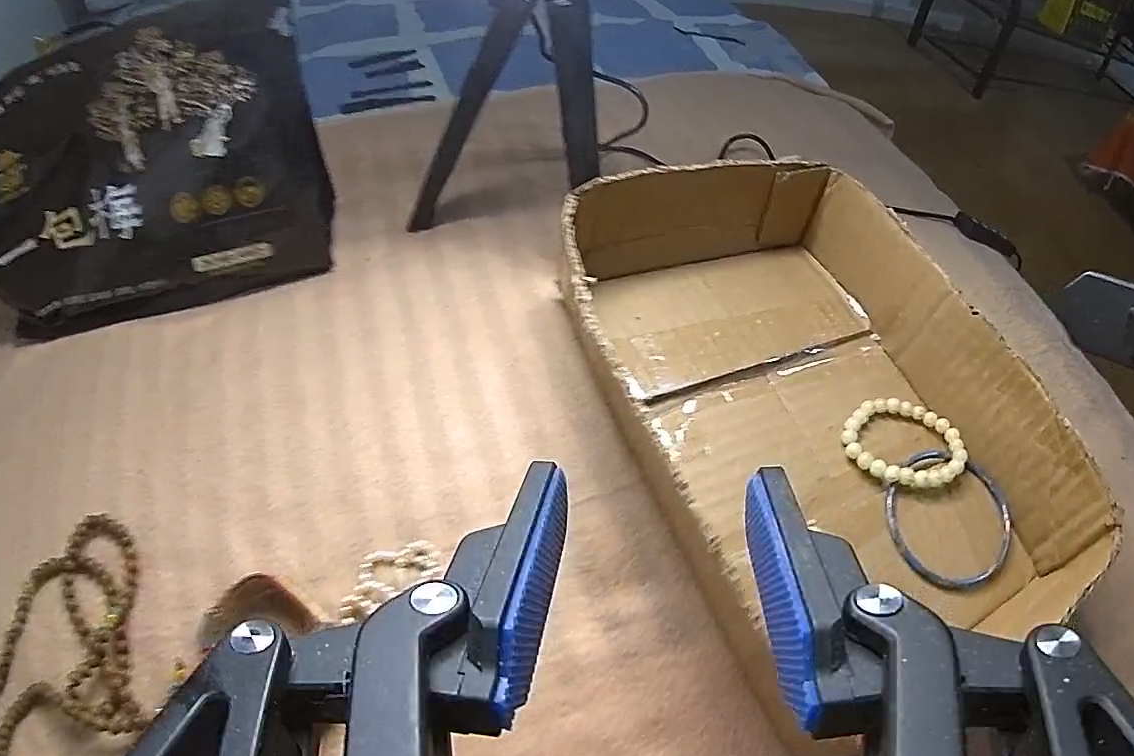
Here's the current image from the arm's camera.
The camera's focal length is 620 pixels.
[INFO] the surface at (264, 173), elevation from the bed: 66 millimeters
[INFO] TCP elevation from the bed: 117 millimeters
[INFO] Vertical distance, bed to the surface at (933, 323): 41 millimeters
